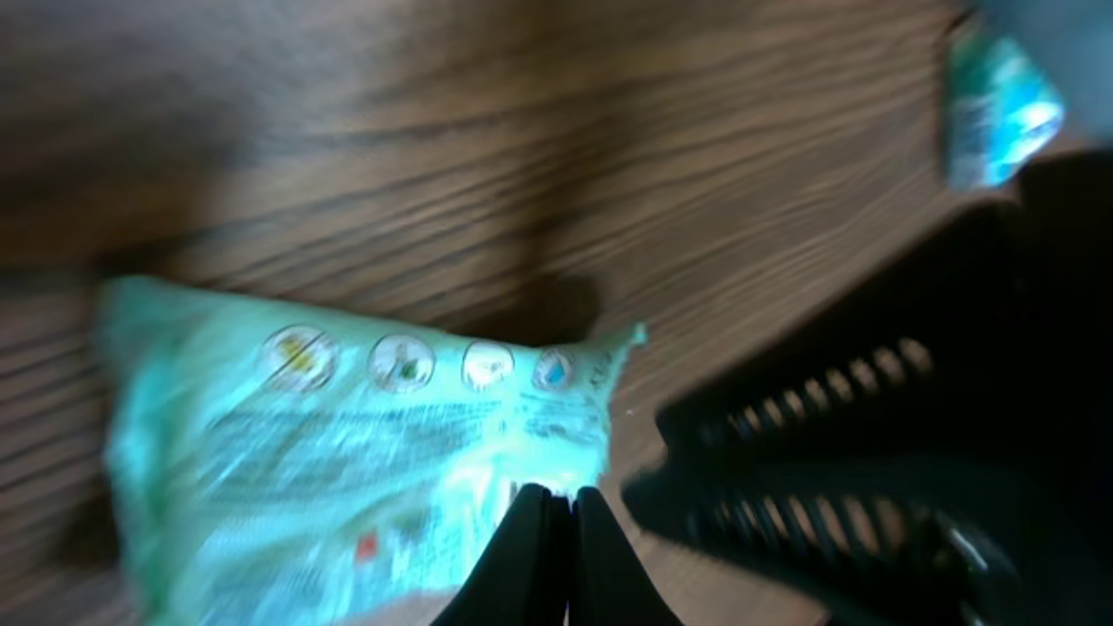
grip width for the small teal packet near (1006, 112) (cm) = 4.8
